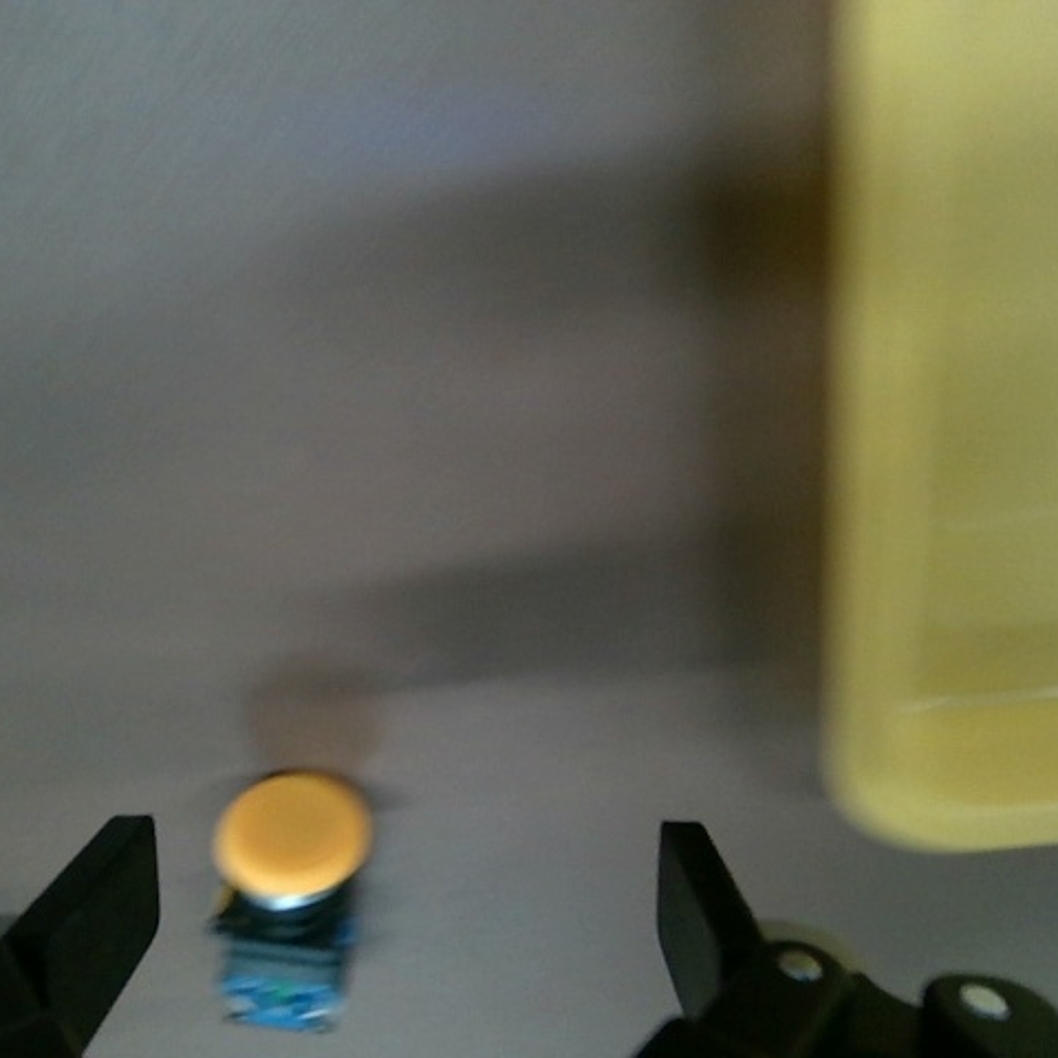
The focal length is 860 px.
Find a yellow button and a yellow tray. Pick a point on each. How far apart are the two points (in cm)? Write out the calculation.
Yellow button: pixel (296, 836), depth ≈ 22.7 cm
Yellow tray: pixel (1001, 616), depth ≈ 21.3 cm
Difference across the image ≈ 19.0 cm
Depth difference = 22.7 - 21.3 = 1.4 cm
Total distance = √(difference across the image² + depth difference²) = √(19.0² + 1.4²) = 19.1 cm
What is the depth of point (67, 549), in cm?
21.2
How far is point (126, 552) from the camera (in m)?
0.212
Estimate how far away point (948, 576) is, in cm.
20.8
